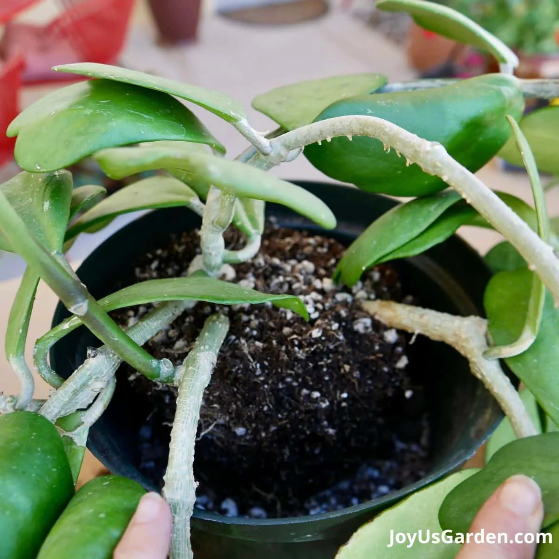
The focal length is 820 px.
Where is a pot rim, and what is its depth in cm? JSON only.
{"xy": [343, 512], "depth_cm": 37.3}
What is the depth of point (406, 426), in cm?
51.7
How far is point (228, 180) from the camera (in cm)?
29.1
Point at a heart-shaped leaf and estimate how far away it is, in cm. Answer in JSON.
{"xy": [182, 292], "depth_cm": 36.2}
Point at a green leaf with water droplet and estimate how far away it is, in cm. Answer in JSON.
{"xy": [217, 175], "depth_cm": 29.0}
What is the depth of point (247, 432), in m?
0.445
